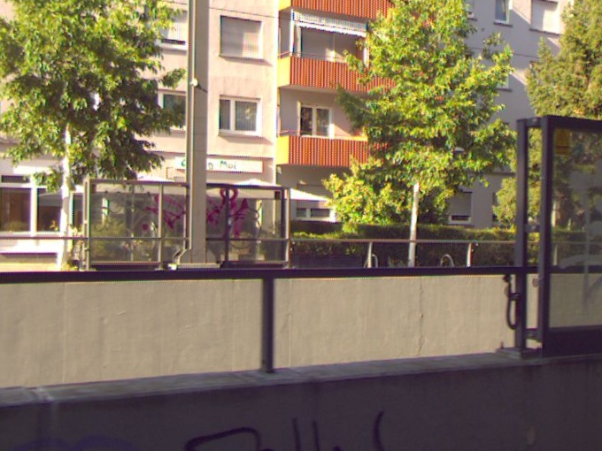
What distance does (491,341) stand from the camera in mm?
14694

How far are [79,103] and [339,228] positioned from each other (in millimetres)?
13919

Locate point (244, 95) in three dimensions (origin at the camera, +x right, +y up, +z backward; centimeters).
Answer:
(-217, 480, -3328)

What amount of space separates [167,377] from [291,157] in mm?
21815

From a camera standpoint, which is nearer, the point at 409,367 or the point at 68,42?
the point at 409,367

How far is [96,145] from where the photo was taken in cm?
1991

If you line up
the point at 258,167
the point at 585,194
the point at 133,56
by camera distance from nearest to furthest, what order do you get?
1. the point at 585,194
2. the point at 133,56
3. the point at 258,167

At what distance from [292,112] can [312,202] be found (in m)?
3.54

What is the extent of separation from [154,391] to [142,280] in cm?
146

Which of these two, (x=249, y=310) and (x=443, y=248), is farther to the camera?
(x=443, y=248)

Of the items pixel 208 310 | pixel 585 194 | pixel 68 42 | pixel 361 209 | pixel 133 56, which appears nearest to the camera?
pixel 585 194

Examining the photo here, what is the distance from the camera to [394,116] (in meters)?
24.2

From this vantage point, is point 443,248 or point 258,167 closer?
point 443,248

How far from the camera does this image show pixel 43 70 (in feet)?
62.3

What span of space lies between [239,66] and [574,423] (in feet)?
97.9

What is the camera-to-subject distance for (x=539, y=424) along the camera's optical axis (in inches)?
172

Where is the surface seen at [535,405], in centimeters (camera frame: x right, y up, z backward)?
(118, -88, -445)

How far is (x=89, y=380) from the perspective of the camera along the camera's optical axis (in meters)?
11.2

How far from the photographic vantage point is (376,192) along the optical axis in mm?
26290

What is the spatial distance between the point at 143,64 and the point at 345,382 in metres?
10.1

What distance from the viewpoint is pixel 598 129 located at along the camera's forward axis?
33770 mm

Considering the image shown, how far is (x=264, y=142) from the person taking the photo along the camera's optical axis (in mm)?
33722

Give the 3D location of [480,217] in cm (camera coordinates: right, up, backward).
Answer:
(801, 36, -3923)
